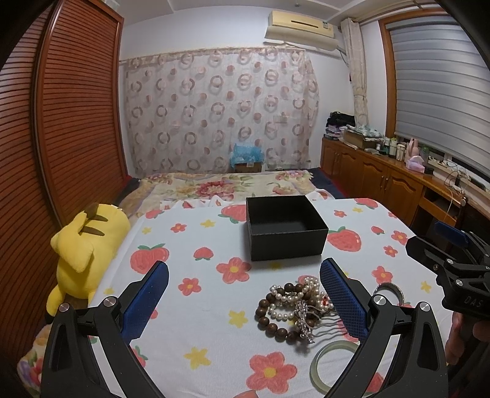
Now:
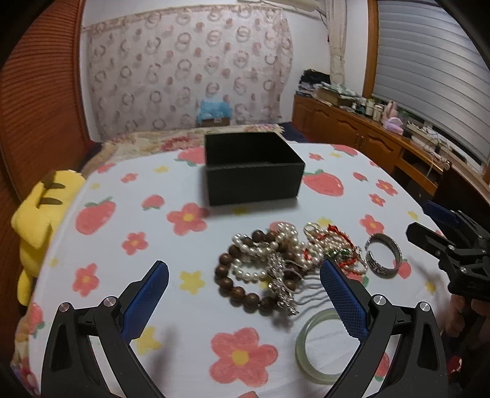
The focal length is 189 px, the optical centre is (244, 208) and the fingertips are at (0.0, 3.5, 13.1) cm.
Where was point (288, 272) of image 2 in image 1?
[309, 314]
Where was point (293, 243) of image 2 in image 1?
[315, 293]
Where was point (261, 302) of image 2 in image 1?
[288, 335]
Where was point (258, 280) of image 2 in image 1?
[287, 319]
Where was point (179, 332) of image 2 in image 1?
[226, 353]
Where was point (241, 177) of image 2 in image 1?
[279, 241]
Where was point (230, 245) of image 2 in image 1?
[268, 294]
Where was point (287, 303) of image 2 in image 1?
[306, 335]
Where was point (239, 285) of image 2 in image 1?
[273, 322]
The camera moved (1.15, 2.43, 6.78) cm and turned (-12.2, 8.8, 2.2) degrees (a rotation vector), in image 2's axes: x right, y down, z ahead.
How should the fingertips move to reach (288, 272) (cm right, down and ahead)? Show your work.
Match in image 1: (309, 314)
Lens distortion: too large to triangulate
Depth by eye ~ 16.2 cm
Right of the camera ~ 4.0 cm
Down from the camera ~ 5.8 cm
Offset = (right, down, depth) - fingertips = (4.0, 5.8, 16.2) - (0.0, 3.5, 13.1) = (4.0, 2.3, 3.1) cm
Would the fingertips close on that exact spot? no
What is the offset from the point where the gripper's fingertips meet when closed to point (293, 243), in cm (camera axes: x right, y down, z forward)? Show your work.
Match in image 1: (315, 293)
Lens distortion: too large to triangulate
Depth by eye ~ 19.0 cm
Right of the camera ~ 5.1 cm
Down from the camera ~ 3.7 cm
Offset = (right, down, depth) - fingertips = (5.1, 3.7, 19.0) - (0.0, 3.5, 13.1) = (5.1, 0.2, 5.9) cm
Would the fingertips close on that exact spot? no
